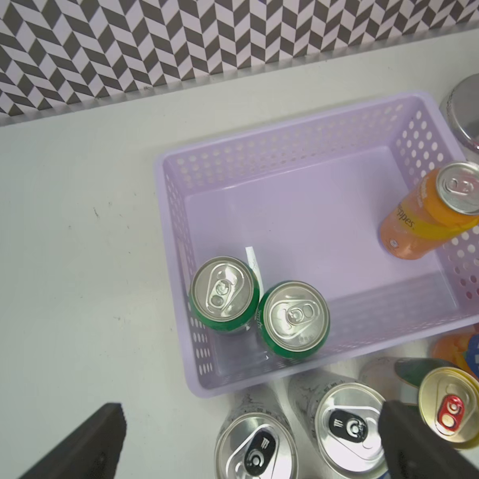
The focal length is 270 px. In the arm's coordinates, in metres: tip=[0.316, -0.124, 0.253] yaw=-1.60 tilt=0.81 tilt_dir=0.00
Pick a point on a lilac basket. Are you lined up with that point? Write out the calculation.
Lilac basket: at (288, 139)
Spot straight below the gripper: (242, 371)
Offset right in the image ≈ 0.062 m
Offset up in the image ≈ 0.259 m
Image right, in the arm's axes = (cos(yaw), sin(yaw)) = (cos(-1.60), sin(-1.60)) = (-0.029, -1.000)
Image up, in the arm's axes = (-sin(yaw), cos(yaw)) = (1.000, -0.029)
Move = offset right × image right + offset up × image up = 0.062 × (-0.029, -1.000) + 0.259 × (1.000, -0.029) = (0.257, -0.070) m
New position = tip + move = (0.316, -0.124) + (0.257, -0.070) = (0.573, -0.194) m
Distance to move = √(0.257² + (-0.070)²) = 0.266 m
Lined up (within 0.02 m)? 0.266 ≥ 0.02, so no
